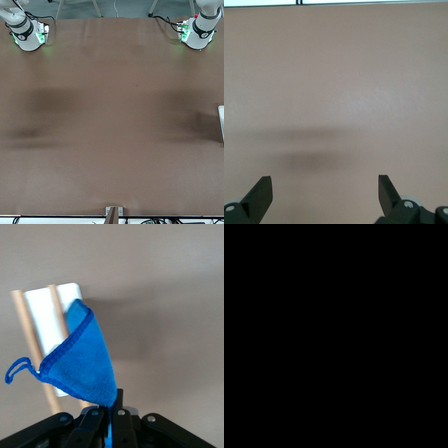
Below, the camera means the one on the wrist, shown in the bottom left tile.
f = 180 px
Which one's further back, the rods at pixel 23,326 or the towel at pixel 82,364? the rods
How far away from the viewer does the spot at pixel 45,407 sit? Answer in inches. 16.7 inches
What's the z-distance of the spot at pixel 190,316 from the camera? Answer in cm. 41.4 centimeters
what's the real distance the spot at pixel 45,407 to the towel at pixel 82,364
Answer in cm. 33.8 centimeters
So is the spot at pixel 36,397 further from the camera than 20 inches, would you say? no
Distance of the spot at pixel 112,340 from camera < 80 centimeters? yes
